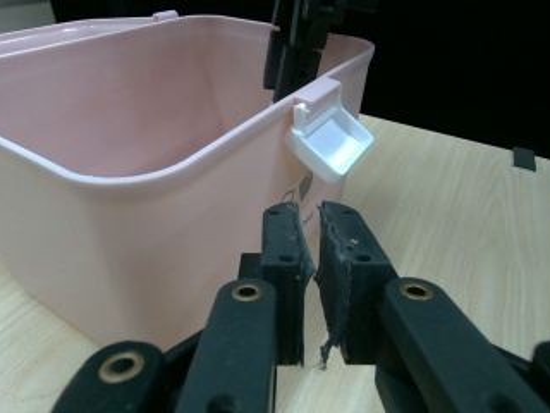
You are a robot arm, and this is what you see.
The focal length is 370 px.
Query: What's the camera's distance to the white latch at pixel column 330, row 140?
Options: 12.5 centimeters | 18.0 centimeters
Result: 18.0 centimeters
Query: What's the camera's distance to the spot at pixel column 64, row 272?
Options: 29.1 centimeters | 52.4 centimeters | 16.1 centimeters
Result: 16.1 centimeters
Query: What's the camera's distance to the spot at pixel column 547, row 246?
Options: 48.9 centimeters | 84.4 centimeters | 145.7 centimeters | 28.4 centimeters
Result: 28.4 centimeters
